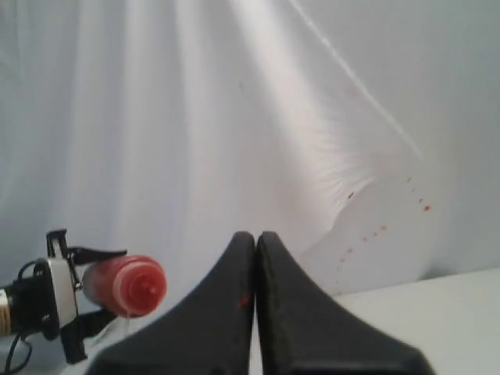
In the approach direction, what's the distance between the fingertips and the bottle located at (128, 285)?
~27.5 cm
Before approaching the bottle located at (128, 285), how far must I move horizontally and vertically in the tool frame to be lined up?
left by 13.8 cm, down by 20.6 cm
